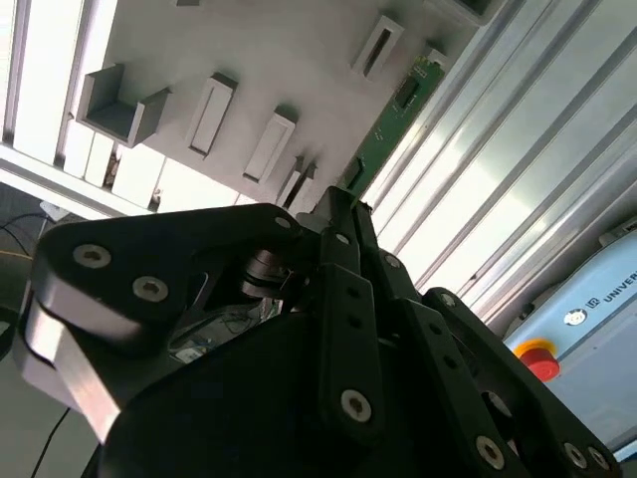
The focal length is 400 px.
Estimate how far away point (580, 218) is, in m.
0.319
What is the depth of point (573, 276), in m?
0.311
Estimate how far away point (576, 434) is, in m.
0.089
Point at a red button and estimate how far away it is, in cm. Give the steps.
Location: (540, 362)
Edges: (530, 350), (555, 377)
Span in pixels = √((555 - 530)² + (377 - 350)²) = 37 px
True span ≈ 2.9 cm
Depth = focal length × true span / span in pixels = 400 × 2.9 / 37 = 31.4 cm
